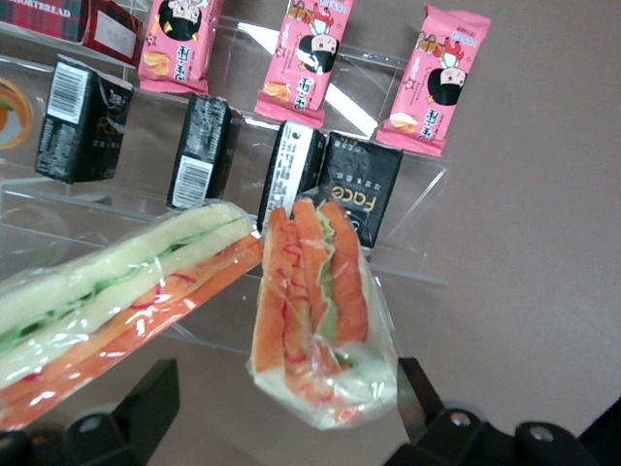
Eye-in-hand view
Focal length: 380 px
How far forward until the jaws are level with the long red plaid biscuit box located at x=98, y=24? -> 13.2 centimetres
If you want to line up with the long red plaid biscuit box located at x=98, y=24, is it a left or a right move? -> Left
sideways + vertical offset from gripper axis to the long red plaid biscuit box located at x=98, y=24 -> Left: 14.4 centimetres / up: 18.6 centimetres
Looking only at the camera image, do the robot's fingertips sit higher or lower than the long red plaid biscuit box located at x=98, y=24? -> Lower
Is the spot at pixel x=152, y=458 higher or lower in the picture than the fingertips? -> Lower
